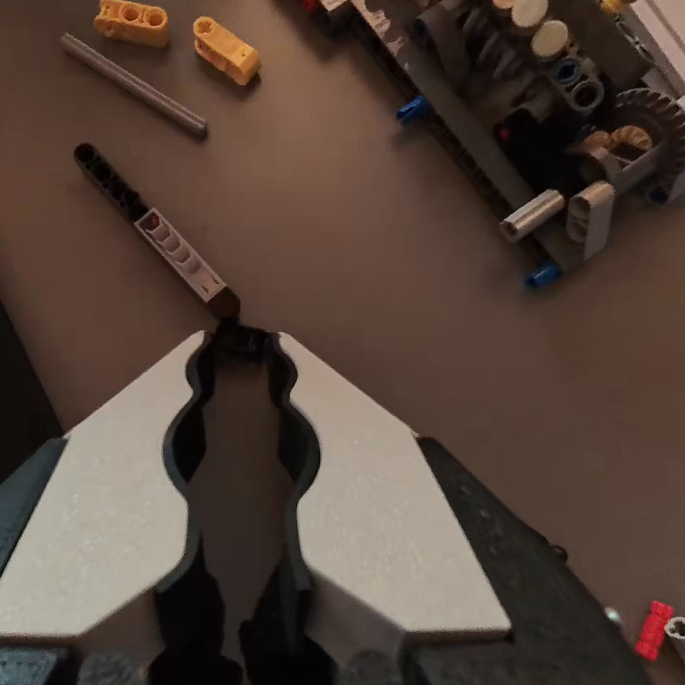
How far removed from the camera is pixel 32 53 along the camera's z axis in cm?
16.1

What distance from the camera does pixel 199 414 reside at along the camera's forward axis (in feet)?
0.327

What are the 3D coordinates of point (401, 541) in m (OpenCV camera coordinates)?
(0.008, 0.029, 0.075)

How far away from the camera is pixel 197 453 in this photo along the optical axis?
103mm

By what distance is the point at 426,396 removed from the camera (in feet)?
0.520

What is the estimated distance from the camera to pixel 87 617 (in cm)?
5.7

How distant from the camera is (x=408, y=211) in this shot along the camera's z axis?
17.1 centimetres

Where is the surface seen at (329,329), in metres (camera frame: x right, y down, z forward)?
(-0.005, -0.003, 0.158)

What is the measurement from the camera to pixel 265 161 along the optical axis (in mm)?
167

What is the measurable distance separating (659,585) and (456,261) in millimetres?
108

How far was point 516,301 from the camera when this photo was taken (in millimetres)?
171

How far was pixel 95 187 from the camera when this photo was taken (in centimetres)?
15.4

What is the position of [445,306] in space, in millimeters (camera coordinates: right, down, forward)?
(29, -10, 166)
